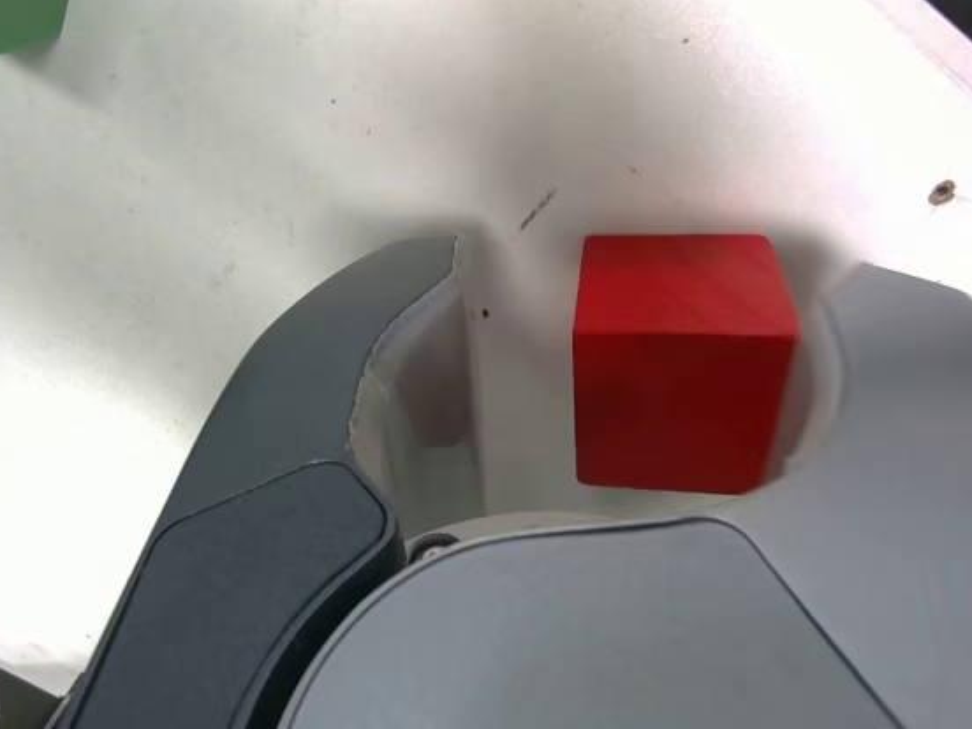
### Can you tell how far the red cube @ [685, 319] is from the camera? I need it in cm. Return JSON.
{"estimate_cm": 11.9}

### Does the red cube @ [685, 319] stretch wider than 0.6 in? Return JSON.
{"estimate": true}

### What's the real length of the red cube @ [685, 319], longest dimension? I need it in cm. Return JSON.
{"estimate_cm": 5.4}

